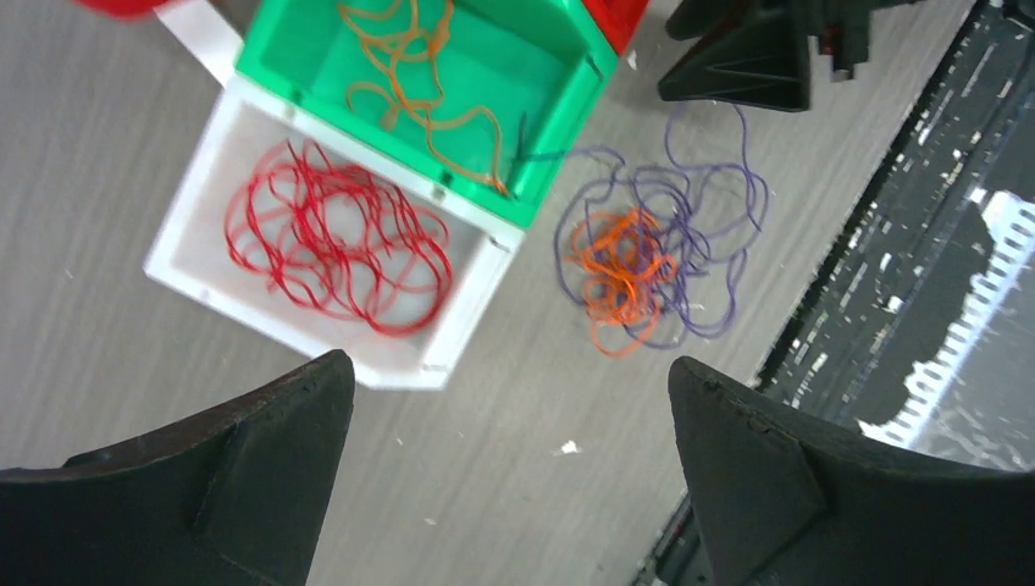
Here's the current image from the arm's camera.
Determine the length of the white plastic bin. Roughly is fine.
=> 18 centimetres
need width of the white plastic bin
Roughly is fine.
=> 12 centimetres
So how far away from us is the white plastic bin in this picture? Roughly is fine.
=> 34 centimetres
